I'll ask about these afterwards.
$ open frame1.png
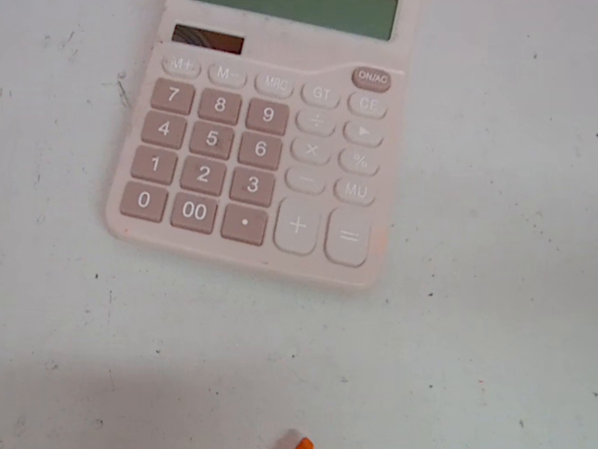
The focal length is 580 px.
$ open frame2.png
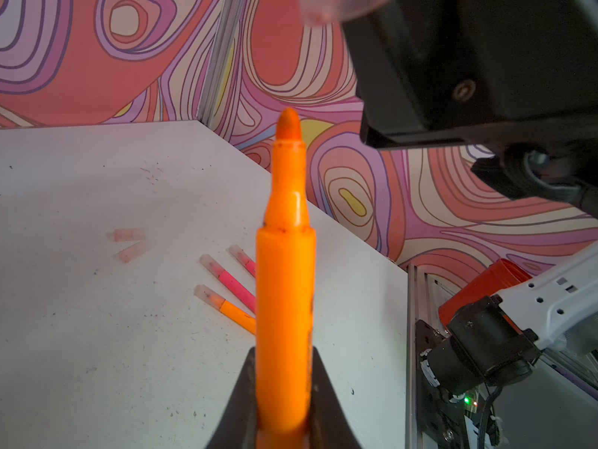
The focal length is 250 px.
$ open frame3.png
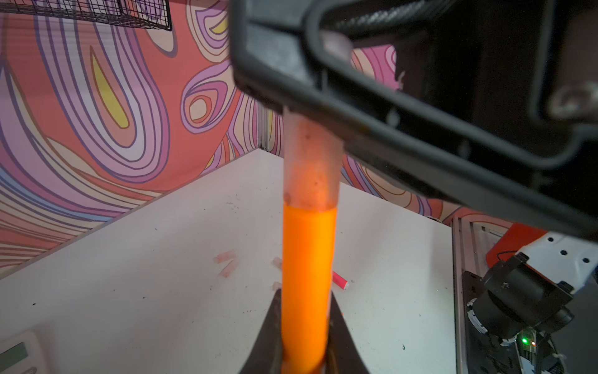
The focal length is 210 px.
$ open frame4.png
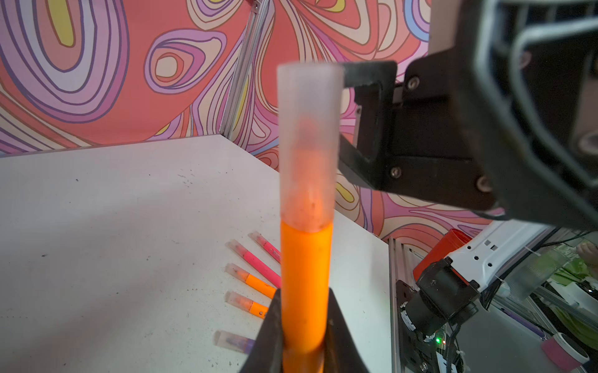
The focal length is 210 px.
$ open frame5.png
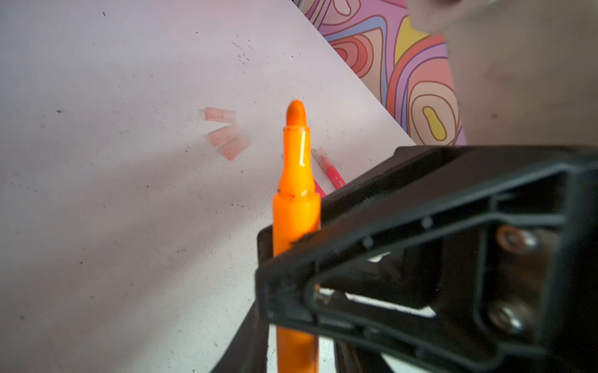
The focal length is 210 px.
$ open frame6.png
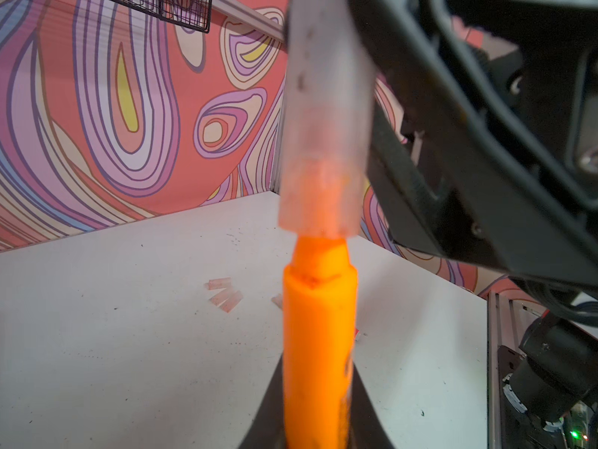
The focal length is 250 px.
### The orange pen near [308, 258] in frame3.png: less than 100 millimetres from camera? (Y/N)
Y.

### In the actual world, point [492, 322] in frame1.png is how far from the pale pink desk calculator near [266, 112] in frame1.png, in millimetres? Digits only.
129

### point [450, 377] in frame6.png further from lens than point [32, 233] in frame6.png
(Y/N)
N.

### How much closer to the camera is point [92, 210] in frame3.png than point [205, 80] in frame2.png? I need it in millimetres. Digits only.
234

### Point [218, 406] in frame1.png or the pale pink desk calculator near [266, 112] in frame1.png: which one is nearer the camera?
point [218, 406] in frame1.png

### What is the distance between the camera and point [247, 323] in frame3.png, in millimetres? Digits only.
344

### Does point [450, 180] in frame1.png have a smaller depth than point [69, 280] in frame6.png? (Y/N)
Y.

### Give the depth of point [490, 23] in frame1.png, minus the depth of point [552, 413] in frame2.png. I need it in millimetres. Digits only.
-139

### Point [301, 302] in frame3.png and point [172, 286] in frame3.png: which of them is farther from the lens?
point [172, 286] in frame3.png

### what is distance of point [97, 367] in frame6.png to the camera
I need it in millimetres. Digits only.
307

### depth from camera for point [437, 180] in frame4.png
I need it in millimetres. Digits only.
101

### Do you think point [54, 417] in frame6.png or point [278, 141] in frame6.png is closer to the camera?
point [54, 417] in frame6.png

